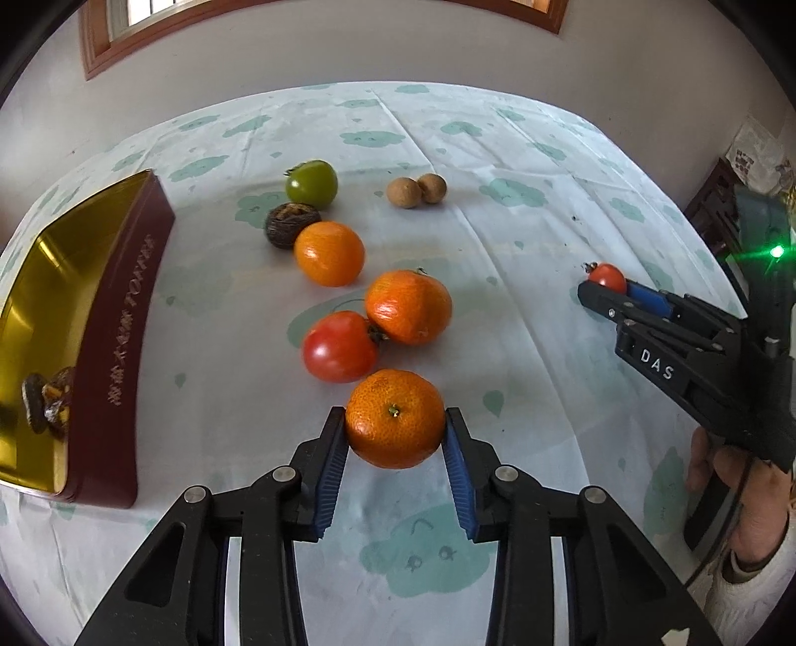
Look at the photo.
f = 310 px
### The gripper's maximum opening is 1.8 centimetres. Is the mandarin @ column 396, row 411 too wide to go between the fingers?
Yes

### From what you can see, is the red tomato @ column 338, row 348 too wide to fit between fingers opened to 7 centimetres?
No

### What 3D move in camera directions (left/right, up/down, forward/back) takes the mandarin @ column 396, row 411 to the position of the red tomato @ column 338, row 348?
Left by 2.3 centimetres, up by 2.0 centimetres, forward by 2.4 centimetres

